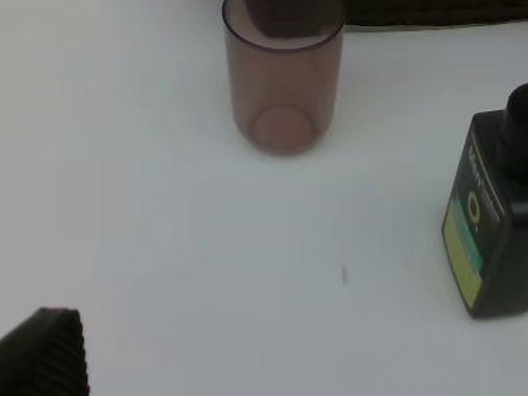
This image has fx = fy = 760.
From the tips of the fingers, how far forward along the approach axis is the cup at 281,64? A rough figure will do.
~11 in.
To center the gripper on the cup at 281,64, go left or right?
Left.
